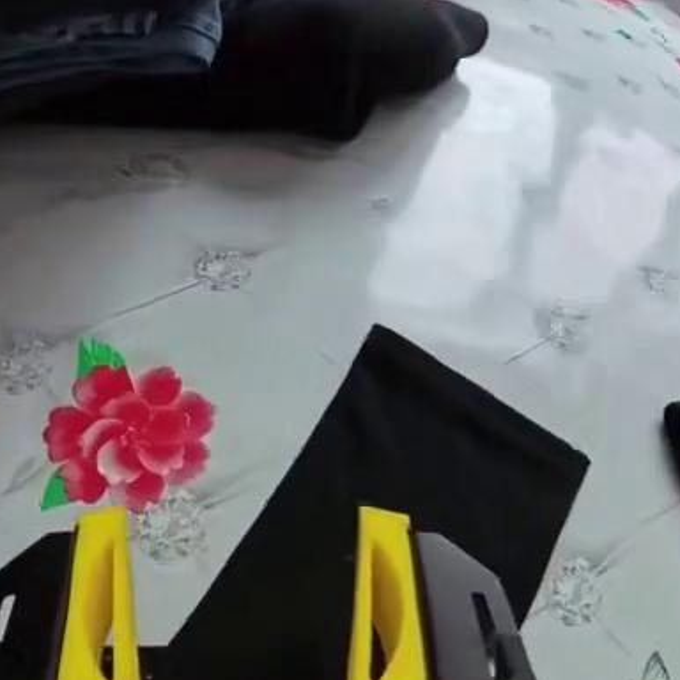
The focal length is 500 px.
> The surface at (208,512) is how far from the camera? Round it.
It's 22 cm away.
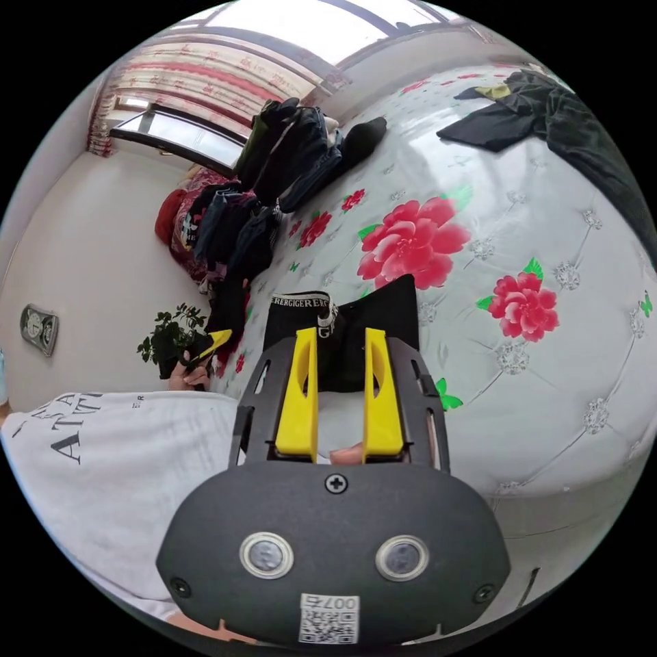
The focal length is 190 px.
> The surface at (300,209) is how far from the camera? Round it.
It's 82 cm away.
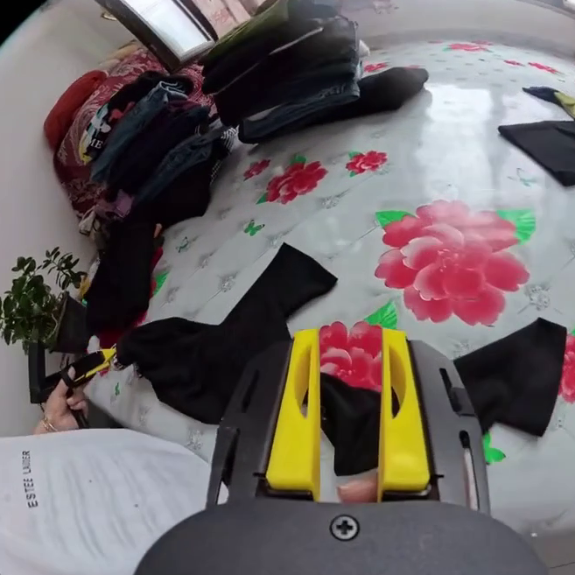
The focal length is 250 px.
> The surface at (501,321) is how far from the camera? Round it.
It's 23 cm away.
